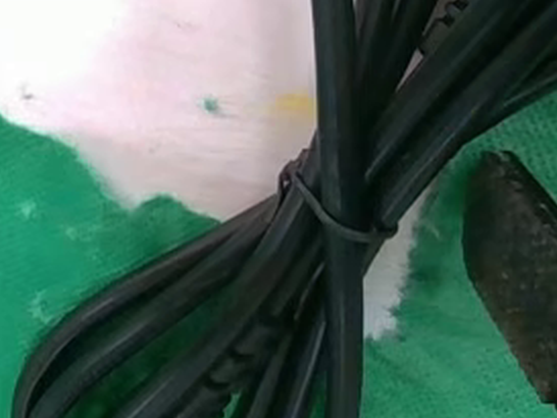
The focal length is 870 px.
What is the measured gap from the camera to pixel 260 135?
0.530 ft

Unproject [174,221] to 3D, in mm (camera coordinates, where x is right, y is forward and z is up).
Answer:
(-21, 172, -2)

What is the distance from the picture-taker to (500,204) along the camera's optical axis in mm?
150

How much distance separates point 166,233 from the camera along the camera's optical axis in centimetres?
17.4

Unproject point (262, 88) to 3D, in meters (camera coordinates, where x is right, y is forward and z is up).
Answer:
(-0.003, 0.157, 0.022)

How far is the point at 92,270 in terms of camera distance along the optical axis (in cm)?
18.0

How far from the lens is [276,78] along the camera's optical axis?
6.15 inches

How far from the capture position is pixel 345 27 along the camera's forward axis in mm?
130

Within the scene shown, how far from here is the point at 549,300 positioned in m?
0.137

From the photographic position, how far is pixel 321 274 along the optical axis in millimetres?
150

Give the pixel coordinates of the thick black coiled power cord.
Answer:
(404, 107)
